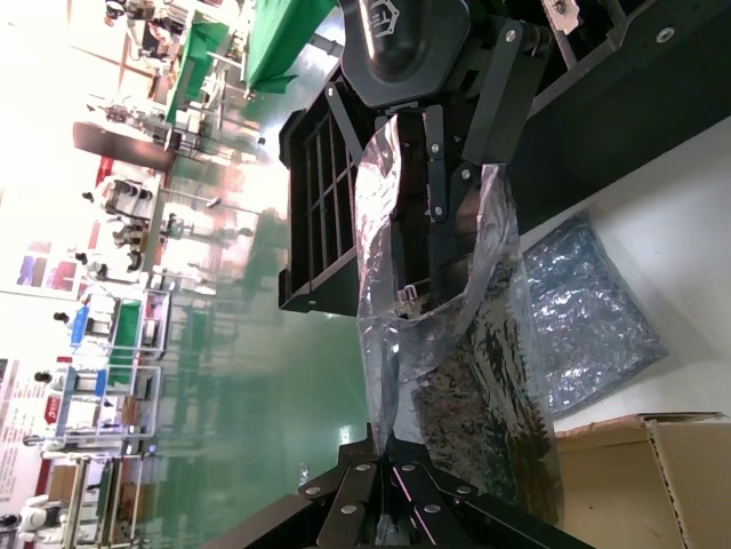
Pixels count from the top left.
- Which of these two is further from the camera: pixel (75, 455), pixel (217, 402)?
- Pixel (75, 455)
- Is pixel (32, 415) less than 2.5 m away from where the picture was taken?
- No
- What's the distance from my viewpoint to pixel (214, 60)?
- 5.27 m
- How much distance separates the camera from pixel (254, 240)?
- 4.37 m
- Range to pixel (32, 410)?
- 5.93 m
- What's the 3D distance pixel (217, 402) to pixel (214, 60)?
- 3.90 m
